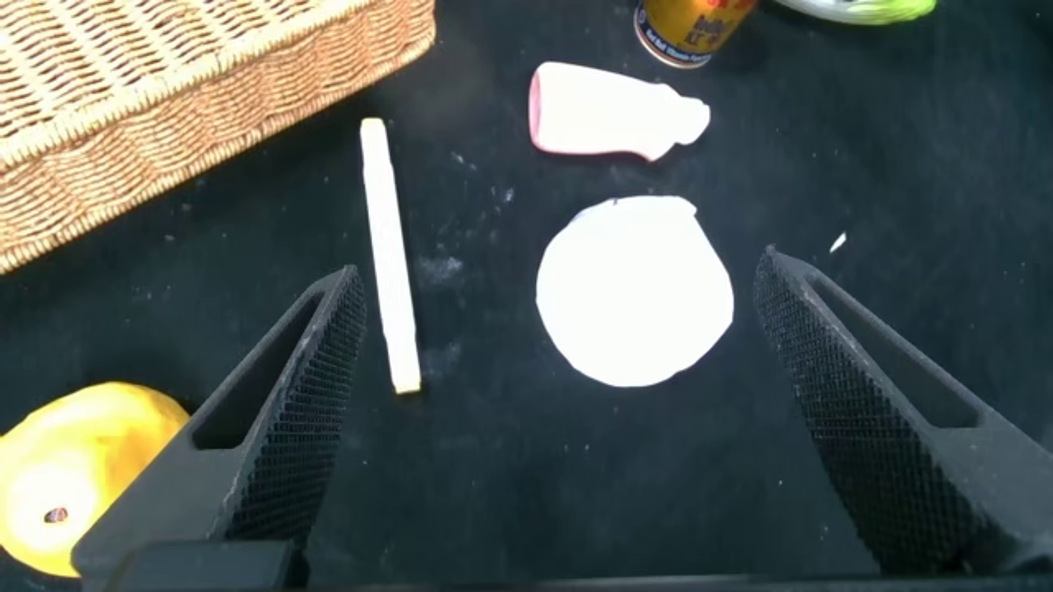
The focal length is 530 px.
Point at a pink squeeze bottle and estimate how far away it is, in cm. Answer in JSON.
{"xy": [609, 111], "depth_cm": 31.9}
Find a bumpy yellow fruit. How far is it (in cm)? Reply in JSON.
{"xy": [83, 477], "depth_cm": 16.3}
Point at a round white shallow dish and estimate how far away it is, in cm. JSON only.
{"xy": [635, 290], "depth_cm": 28.1}
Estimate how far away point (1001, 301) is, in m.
0.386
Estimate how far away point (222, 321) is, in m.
0.258
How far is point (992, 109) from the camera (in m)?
0.449
